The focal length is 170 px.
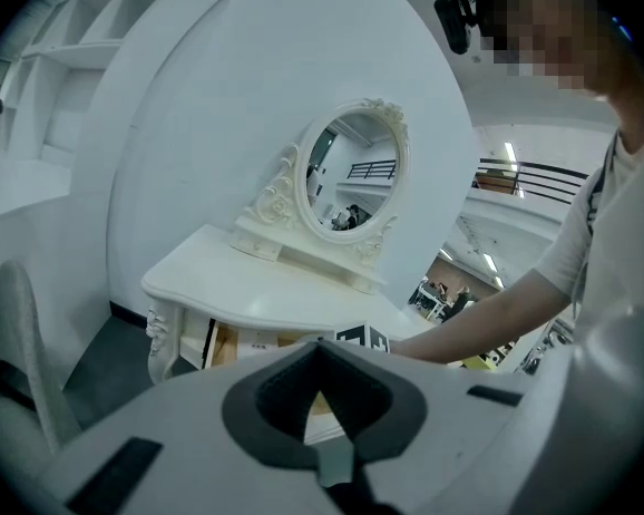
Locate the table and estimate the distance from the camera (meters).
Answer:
(261,289), 0.416 meters

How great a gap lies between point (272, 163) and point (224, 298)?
1.812 ft

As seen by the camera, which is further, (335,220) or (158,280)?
(335,220)

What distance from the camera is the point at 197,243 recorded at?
0.441 metres

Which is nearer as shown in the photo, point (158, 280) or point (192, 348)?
point (158, 280)

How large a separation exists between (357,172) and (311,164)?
0.224m

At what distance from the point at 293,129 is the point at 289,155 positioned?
130 millimetres

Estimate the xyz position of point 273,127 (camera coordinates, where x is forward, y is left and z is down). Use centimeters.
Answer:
(55.7, 18.7, -51.7)

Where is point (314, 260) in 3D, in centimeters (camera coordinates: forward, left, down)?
(76.9, 3.3, 1.3)

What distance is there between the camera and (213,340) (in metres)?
0.273

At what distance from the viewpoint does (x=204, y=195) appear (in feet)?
1.875

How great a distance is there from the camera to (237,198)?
2.038 feet

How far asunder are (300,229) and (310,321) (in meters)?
0.427

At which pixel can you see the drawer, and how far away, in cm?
(228, 347), 35.4 cm

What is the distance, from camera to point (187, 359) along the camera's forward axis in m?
0.322

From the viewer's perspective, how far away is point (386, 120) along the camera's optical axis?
0.632 m

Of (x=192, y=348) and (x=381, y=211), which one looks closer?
(x=192, y=348)

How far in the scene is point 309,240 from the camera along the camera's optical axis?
0.738 m

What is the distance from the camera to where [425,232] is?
39.52 inches
